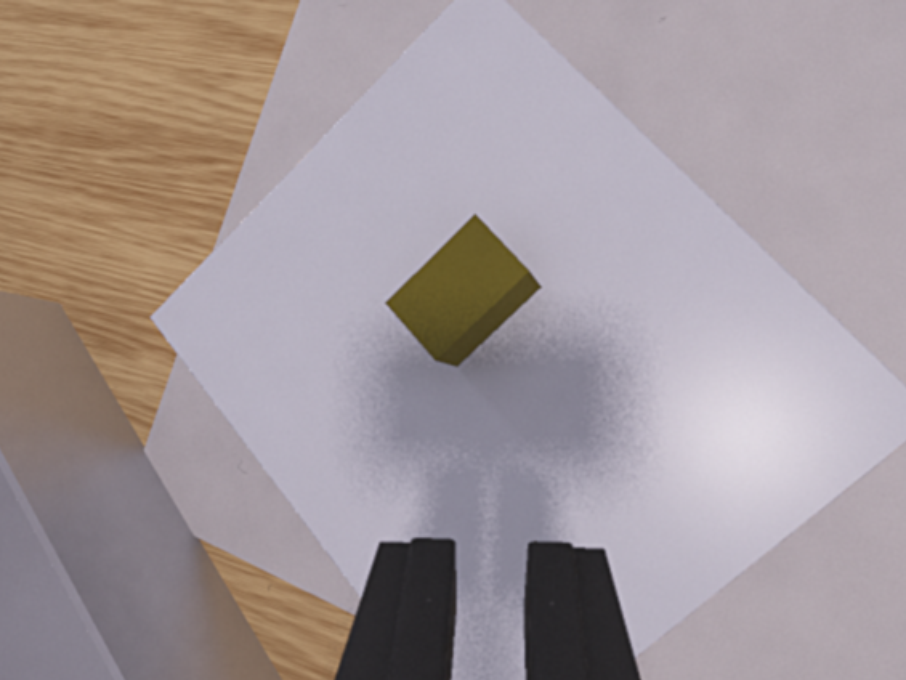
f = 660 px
The block located at (462, 294) sits 10 centimeters from the gripper's fingertips.
The lateral move that lines the hand up with the surface at (874, 344) is 14 centimeters right.
For the box located at (574, 398) versus the surface at (868, 63), the item nearer the tool tip is the box located at (574, 398).
Along where the gripper points, the separation between its tips and the surface at (300, 260) is 14 centimeters.
The lateral offset of the surface at (300, 260) from the gripper fingertips is 7 centimeters left.
The approach depth from the fingertips to the surface at (874, 344) is about 14 centimeters.
